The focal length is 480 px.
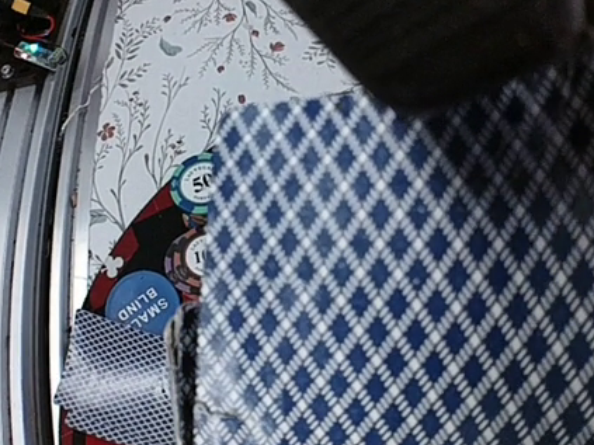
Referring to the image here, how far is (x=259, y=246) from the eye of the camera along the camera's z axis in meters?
0.054

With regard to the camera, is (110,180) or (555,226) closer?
(555,226)

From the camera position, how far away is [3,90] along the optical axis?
35.2cm

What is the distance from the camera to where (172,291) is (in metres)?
0.278

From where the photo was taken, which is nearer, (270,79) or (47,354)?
(47,354)

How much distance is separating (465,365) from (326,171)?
24 millimetres

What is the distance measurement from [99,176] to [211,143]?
0.275 ft

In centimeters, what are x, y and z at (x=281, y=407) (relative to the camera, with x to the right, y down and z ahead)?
(-0.2, 2.0, 5.0)

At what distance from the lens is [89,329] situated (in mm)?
263

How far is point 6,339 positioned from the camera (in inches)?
10.68

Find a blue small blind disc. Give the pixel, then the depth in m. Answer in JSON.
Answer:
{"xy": [141, 301], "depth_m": 0.274}

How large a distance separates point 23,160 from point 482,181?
0.370 metres

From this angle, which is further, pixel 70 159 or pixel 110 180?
pixel 70 159

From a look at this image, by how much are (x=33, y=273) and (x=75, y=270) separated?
0.034 meters

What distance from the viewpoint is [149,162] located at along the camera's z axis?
0.322 m

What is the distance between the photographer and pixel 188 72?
0.357 meters

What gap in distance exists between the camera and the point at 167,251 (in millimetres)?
288

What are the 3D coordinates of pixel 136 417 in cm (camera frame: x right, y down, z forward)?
(-9.2, 11.0, 24.6)
